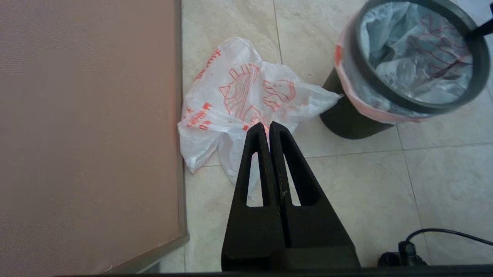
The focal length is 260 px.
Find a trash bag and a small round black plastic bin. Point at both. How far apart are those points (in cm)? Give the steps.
Trash bag: pixel (247, 91), depth: about 67.1 cm
Small round black plastic bin: pixel (346, 122), depth: about 61.2 cm
Offset across the image: about 25.4 cm
Depth offset = 67.1 - 61.2 = 5.9 cm
Straight-line distance = sqrt(offset across the image^2 + depth offset^2) = sqrt(25.4^2 + 5.9^2) = 26.1 cm
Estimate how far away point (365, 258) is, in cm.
63.3
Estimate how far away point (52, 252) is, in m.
0.245
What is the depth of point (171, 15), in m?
0.715
